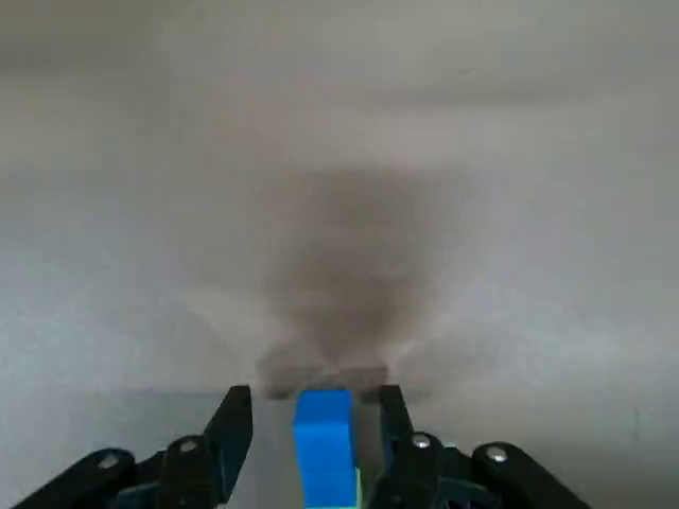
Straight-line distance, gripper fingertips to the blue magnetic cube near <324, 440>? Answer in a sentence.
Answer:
The gap between the jaw tips and the blue magnetic cube near <324, 440> is about 0.9 in.
